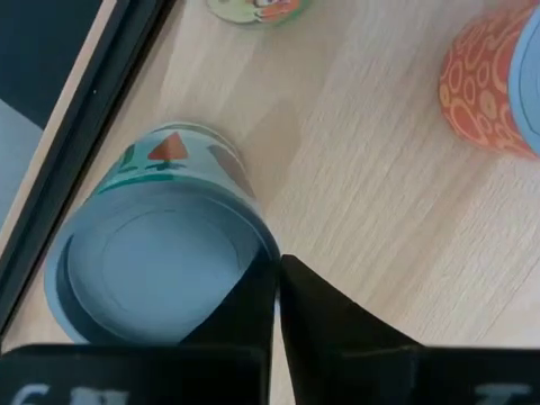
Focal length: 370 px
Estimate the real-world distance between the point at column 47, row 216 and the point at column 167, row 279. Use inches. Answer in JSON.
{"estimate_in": 6.1}
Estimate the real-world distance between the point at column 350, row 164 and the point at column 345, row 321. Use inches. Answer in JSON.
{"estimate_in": 4.6}
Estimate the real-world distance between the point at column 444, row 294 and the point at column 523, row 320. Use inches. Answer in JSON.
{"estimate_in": 1.6}
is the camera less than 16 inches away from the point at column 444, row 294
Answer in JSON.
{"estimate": true}
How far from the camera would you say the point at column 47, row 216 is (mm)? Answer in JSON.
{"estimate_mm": 222}
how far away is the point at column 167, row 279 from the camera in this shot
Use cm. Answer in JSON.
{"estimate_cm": 11.4}
